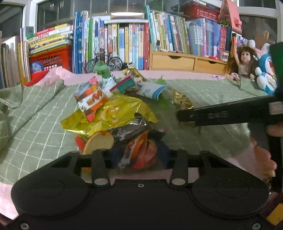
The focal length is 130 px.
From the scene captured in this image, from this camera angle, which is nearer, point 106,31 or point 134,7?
point 106,31

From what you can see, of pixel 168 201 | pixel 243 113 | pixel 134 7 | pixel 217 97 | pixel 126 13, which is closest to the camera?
pixel 168 201

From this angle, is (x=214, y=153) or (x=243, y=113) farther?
(x=214, y=153)

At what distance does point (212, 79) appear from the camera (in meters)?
0.531

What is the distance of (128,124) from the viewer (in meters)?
0.156

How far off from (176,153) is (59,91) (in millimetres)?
378

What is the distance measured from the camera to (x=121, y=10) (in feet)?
2.164

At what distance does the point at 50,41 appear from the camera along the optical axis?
411mm

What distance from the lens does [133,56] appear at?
591mm

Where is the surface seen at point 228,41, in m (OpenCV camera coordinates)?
(0.531, -0.428, 0.584)

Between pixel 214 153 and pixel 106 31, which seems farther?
pixel 106 31

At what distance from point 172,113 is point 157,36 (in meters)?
0.494

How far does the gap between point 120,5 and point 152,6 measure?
0.700 ft

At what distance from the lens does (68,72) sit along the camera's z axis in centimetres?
49.1

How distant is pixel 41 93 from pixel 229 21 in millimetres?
1014

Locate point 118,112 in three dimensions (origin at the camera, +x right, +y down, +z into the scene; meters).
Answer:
(-0.032, 0.001, 0.188)

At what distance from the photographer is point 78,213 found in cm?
3.5

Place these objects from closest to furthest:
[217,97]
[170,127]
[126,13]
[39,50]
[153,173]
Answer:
[153,173] → [170,127] → [217,97] → [39,50] → [126,13]

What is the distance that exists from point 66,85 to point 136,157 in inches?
14.47

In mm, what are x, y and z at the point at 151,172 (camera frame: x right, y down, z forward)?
(13, 74, 148)

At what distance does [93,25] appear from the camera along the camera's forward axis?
0.464m

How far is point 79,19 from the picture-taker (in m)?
0.412

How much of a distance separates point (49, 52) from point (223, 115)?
0.629m
